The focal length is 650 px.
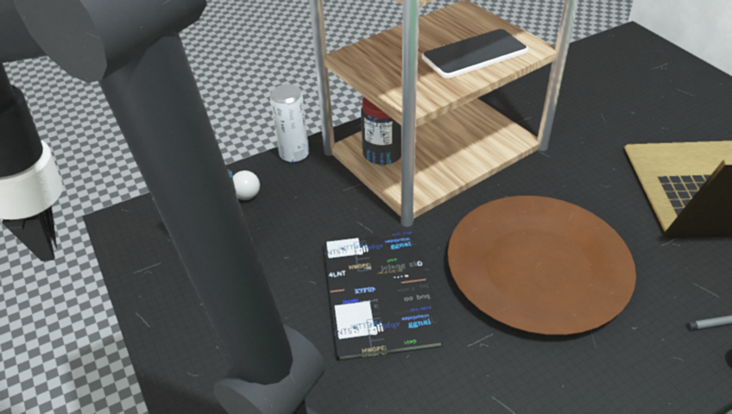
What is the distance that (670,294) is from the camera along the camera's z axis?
920mm

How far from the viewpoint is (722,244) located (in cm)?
98.5

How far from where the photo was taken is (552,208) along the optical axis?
1027mm

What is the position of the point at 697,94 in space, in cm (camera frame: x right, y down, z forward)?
(64.4, -21.9, 126.4)

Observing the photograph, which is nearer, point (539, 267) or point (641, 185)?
point (539, 267)

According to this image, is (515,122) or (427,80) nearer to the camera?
(427,80)

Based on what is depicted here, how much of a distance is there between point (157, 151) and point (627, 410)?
2.134 ft

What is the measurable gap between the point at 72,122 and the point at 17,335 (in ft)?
3.365

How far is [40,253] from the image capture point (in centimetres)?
78.2

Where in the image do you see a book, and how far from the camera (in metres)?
(379, 297), 0.919 metres

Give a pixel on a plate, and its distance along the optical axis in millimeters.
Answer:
[541,265], 961 millimeters

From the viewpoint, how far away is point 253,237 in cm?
102.6

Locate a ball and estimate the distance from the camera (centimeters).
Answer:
[246,185], 105.5 centimeters

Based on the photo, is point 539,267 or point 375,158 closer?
point 539,267

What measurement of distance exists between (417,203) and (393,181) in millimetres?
67

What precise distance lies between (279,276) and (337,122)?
1.605m

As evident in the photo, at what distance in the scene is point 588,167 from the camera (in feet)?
3.674

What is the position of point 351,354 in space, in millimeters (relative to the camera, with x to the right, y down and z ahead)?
(-19, 195, 857)

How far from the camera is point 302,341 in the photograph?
642mm

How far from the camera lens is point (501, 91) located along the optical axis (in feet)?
4.234

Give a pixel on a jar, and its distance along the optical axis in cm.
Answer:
(379, 134), 106.7 cm
